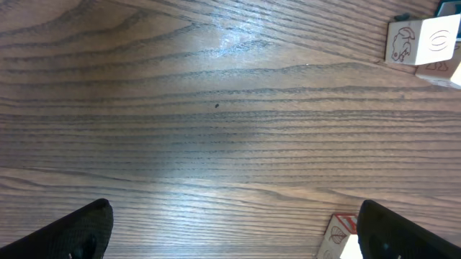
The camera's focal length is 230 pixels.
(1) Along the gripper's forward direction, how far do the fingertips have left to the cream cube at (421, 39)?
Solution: Around 0.101 meters to go.
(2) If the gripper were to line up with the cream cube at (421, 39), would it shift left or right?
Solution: Right, judging by the image.
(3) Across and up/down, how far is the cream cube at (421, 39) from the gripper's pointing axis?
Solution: Shift 0.132 meters right and 0.058 meters up.
